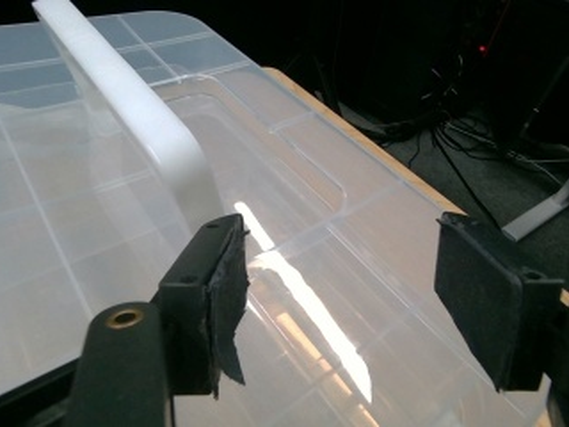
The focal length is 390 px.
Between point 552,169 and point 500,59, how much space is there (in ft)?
1.742

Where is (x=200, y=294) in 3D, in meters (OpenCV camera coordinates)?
(-0.015, 0.014, 0.070)

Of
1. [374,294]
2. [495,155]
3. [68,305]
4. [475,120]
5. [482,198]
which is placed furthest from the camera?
[475,120]

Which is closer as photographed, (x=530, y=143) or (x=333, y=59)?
(x=333, y=59)

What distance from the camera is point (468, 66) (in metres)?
1.690

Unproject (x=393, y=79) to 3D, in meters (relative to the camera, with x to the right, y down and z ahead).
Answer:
(0.446, -0.546, 1.541)

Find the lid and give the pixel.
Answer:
[50,221]

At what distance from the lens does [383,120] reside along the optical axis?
167.5 cm

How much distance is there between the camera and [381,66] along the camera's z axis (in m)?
1.548

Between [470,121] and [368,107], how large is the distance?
535mm

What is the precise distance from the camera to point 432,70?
146.4 cm

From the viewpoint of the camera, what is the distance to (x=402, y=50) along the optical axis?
4.782 feet

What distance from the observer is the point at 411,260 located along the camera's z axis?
1.191 ft

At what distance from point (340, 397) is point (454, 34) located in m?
1.564

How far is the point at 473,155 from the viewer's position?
5.292 feet

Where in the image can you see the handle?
(130, 107)

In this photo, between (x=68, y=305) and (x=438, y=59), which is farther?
(x=438, y=59)

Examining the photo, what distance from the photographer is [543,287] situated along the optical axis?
0.214ft
